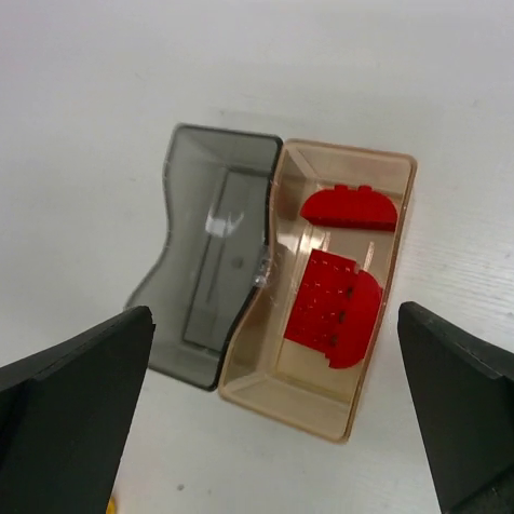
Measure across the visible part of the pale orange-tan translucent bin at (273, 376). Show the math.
True size: about 15.8 cm
Opposite edges: (281, 420), (355, 148)
Size in the image = sqrt((355 - 281)^2 + (420 - 148)^2) = 282 px
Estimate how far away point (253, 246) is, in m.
0.323
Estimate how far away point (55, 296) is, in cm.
38.2
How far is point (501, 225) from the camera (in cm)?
26.9
